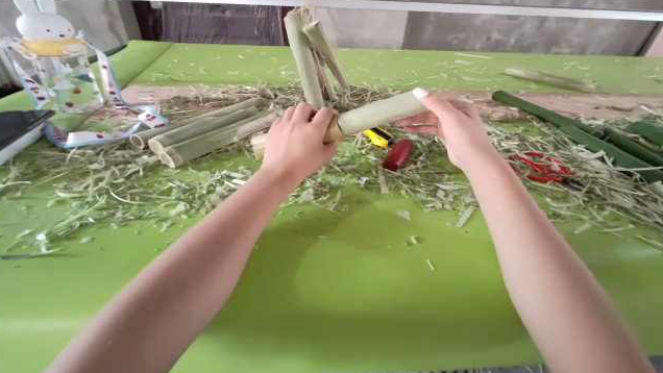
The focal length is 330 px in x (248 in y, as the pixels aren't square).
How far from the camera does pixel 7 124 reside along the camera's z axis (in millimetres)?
493

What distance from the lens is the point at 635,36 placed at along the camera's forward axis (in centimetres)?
239.4

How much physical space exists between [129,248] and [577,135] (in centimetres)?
68.2

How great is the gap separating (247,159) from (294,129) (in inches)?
6.12

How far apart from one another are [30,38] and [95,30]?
1696mm

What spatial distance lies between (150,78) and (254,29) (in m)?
1.445

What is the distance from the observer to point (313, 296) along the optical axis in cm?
31.9

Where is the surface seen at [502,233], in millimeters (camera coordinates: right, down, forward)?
(157, 55, 327)

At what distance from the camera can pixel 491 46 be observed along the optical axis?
2.350m

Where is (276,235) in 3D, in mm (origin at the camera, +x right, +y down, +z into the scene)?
(-55, 62, 369)

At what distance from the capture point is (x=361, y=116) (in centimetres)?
35.8

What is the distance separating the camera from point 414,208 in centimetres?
40.6

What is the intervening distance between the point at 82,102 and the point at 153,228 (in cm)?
44.1

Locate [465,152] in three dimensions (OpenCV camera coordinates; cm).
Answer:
(13.3, -4.4, 32.5)

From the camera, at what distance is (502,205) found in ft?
1.065

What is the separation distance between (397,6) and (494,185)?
604mm

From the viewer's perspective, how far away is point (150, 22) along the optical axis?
70.35 inches

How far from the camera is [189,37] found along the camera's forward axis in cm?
194.5
